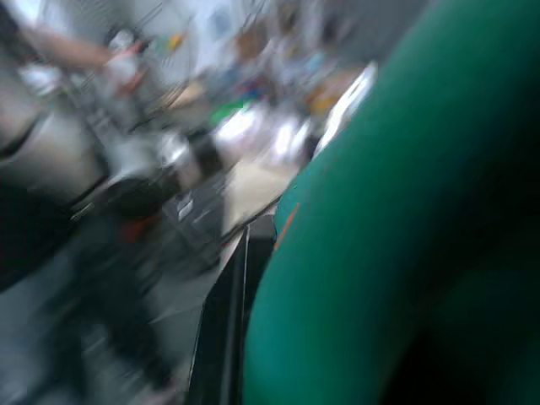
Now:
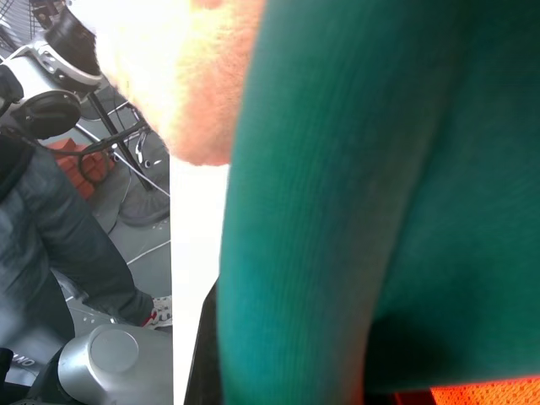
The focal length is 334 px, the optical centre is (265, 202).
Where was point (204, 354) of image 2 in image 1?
on the gripper
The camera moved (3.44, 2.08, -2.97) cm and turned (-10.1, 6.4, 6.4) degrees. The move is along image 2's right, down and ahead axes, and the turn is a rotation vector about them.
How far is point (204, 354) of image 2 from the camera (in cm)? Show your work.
In image 1: it moves with the camera, so can't triangulate
Estimated depth ≈ 6.0 cm
